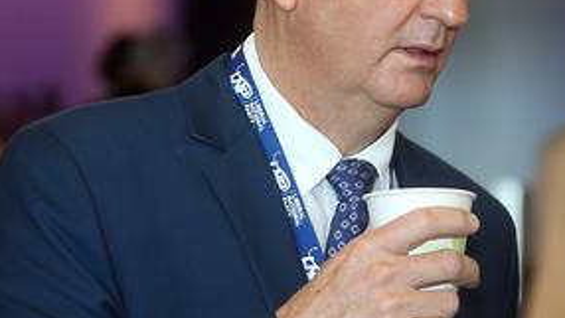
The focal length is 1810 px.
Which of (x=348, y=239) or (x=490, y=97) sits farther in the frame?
(x=490, y=97)

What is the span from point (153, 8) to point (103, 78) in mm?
9034

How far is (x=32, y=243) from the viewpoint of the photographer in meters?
2.22

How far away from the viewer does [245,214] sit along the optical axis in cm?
229

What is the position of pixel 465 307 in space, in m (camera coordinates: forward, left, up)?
(2.50, -0.25, -0.21)

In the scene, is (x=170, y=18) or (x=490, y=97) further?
(x=170, y=18)

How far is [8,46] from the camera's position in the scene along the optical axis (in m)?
14.4

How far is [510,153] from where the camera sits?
6072 mm

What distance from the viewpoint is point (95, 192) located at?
7.43 feet

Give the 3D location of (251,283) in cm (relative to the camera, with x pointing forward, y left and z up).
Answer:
(227, 4, -16)

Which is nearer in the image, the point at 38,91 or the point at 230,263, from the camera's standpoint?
the point at 230,263

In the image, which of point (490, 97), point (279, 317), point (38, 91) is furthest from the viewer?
point (38, 91)

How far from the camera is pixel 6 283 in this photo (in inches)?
87.4

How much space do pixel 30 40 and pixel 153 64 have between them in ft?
29.8

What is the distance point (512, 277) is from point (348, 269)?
2.11 ft

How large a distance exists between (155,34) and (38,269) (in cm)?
340

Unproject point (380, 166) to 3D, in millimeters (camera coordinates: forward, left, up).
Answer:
(2485, -134, -11)

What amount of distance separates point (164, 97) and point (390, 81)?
0.30 metres

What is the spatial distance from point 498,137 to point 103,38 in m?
8.73

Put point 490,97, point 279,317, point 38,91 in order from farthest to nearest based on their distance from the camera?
point 38,91 → point 490,97 → point 279,317

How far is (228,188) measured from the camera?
7.57 ft

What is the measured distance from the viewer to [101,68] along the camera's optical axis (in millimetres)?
5755

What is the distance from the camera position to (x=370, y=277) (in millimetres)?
2051
